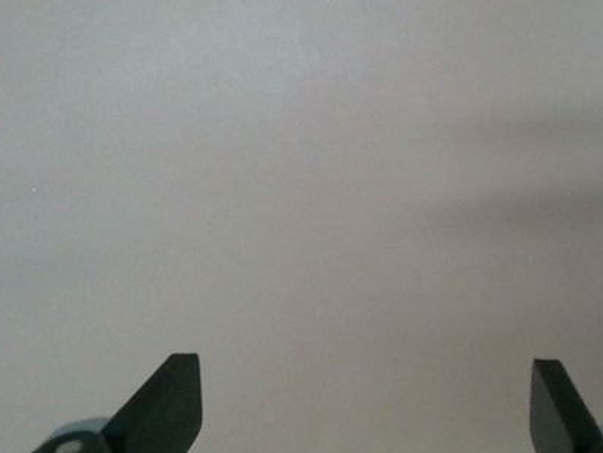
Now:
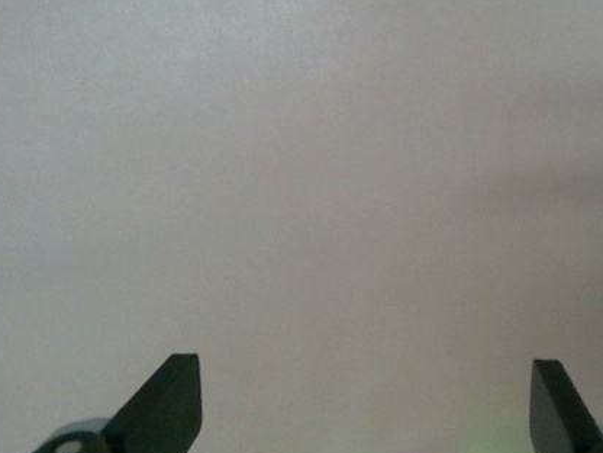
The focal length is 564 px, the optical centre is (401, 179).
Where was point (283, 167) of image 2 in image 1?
[371, 206]
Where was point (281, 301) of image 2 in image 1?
[358, 344]
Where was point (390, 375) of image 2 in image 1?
[465, 425]
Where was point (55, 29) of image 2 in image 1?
[148, 57]
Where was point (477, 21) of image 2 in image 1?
[579, 67]
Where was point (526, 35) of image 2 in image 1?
out of view
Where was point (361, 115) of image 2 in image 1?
[455, 157]
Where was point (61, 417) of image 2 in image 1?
hidden
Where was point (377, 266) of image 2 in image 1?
[460, 311]
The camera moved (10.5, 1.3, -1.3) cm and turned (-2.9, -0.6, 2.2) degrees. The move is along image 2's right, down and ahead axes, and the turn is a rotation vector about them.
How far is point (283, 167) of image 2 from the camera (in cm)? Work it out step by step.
Same point in image 1: (371, 206)
Lens distortion: small
With the camera's turn undone = (371, 206) rotated by (2.9, 0.6, -2.2) degrees = (377, 178)
Disparity in x = 377 - 283 = 94 px
Pixels from centre = 377 - 401 = -24 px
Depth = (focal length · move right - pixels from centre · move ahead) / disparity = (564 · 10.5 - (-24) · (-1.3)) / 94 = (5922 - 31.2) / 94 = 5890.8 / 94 = 62.7 cm
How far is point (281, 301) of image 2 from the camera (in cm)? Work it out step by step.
Same point in image 1: (358, 344)
Lens distortion: small
With the camera's turn undone = (358, 344) rotated by (2.9, 0.6, -2.2) degrees = (370, 315)
Disparity in x = 370 - 281 = 89 px
Pixels from centre = 370 - 401 = -31 px
Depth = (focal length · move right - pixels from centre · move ahead) / disparity = (564 · 10.5 - (-31) · (-1.3)) / 89 = (5922 - 40.3) / 89 = 5881.7 / 89 = 66.1 cm
